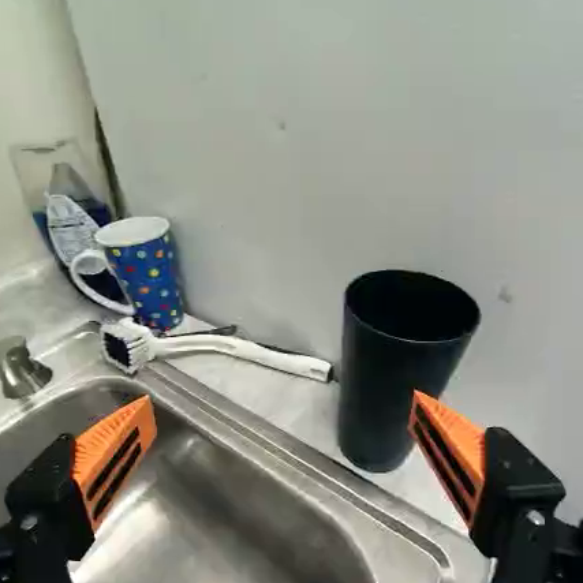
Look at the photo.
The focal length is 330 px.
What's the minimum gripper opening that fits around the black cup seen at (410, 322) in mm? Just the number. 74
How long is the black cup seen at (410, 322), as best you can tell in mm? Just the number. 169
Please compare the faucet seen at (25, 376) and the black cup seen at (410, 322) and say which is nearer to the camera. black cup
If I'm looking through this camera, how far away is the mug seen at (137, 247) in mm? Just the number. 378
